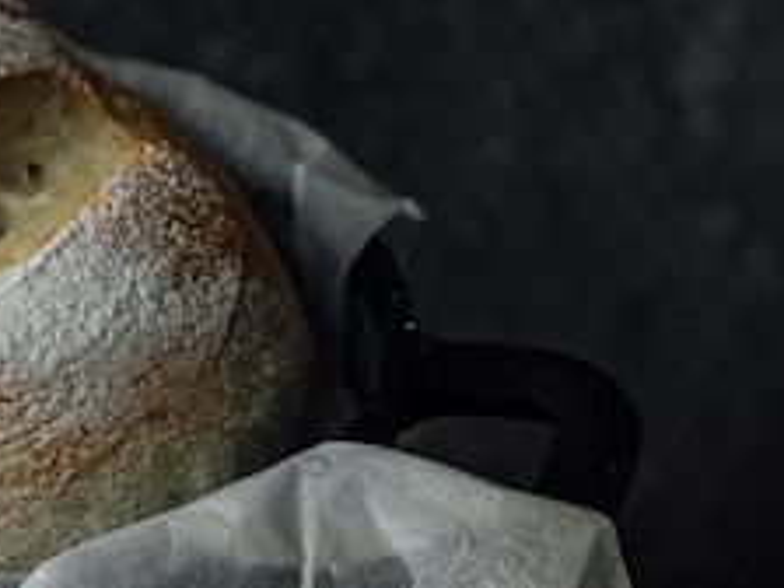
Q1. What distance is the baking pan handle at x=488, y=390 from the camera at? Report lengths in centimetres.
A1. 77.4 centimetres.

